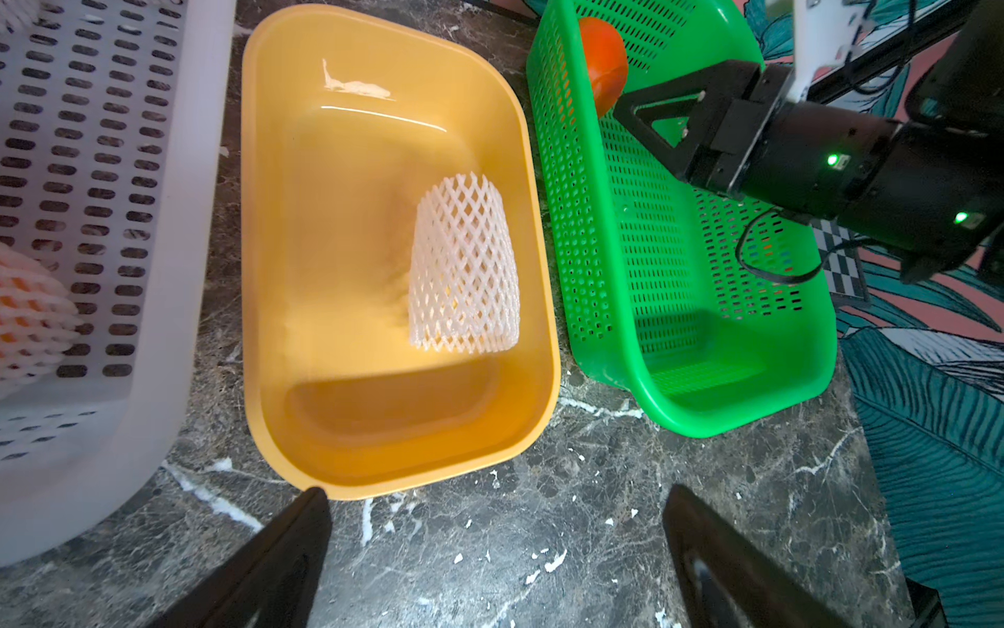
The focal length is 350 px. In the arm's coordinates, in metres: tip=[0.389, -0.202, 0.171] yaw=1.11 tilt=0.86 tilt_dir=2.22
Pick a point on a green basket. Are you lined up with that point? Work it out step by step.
Green basket: at (719, 345)
Spot straight below the gripper: (401, 458)
Gap right in the picture ≈ 0.335 m
Gap up in the picture ≈ 0.085 m
Picture right, in the arm's axes = (cos(yaw), sin(yaw)) = (cos(1.11), sin(1.11)) = (0.445, 0.896)
Picture up, in the arm's axes = (-sin(yaw), cos(yaw)) = (-0.896, 0.445)
Move = gap right · picture right + gap up · picture up = 0.335 · (0.445, 0.896) + 0.085 · (-0.896, 0.445) = (0.073, 0.338) m
Target = tip + move = (0.389, -0.202) + (0.073, 0.338) = (0.462, 0.136) m
Length of the move = √(0.073² + 0.338²) = 0.346 m
Lined up (within 0.02 m)? 0.346 ≥ 0.02, so no
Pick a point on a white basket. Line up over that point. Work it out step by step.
White basket: at (113, 77)
Spot straight below the gripper: (401, 458)
Gap right in the picture ≈ -0.169 m
Gap up in the picture ≈ 0.195 m
Picture right, in the arm's axes = (cos(yaw), sin(yaw)) = (cos(1.11), sin(1.11)) = (0.445, 0.896)
Picture up, in the arm's axes = (-sin(yaw), cos(yaw)) = (-0.896, 0.445)
Move = gap right · picture right + gap up · picture up = -0.169 · (0.445, 0.896) + 0.195 · (-0.896, 0.445) = (-0.250, -0.065) m
Target = tip + move = (0.389, -0.202) + (-0.250, -0.065) = (0.139, -0.267) m
Length of the move = √((-0.250)² + (-0.065)²) = 0.258 m
Lined up already (within 0.02 m)? 0.258 ≥ 0.02, so no
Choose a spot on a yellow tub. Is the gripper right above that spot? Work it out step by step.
Yellow tub: at (378, 110)
Spot straight below the gripper: (401, 458)
Gap right in the picture ≈ -0.026 m
Gap up in the picture ≈ 0.221 m
Picture right, in the arm's axes = (cos(yaw), sin(yaw)) = (cos(1.11), sin(1.11)) = (0.445, 0.896)
Picture up, in the arm's axes = (-sin(yaw), cos(yaw)) = (-0.896, 0.445)
Move = gap right · picture right + gap up · picture up = -0.026 · (0.445, 0.896) + 0.221 · (-0.896, 0.445) = (-0.210, 0.075) m
Target = tip + move = (0.389, -0.202) + (-0.210, 0.075) = (0.179, -0.127) m
Length of the move = √((-0.210)² + 0.075²) = 0.223 m
Lined up (within 0.02 m)? 0.223 ≥ 0.02, so no
